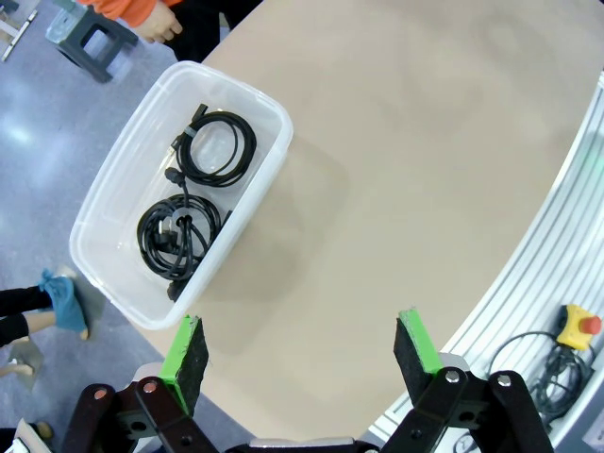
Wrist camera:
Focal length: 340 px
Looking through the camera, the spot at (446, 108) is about 18.9 inches away.
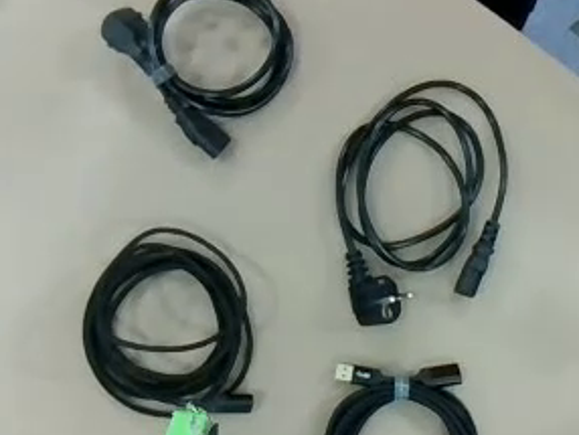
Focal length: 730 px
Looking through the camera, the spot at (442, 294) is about 22.3 inches away.
